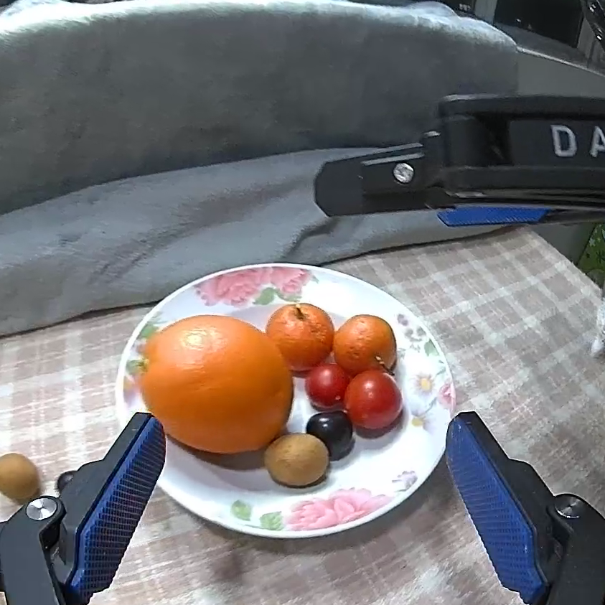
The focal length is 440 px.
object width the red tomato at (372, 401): 2.9 cm.
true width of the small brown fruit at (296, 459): 3.0 cm.
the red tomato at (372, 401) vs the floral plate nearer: The floral plate.
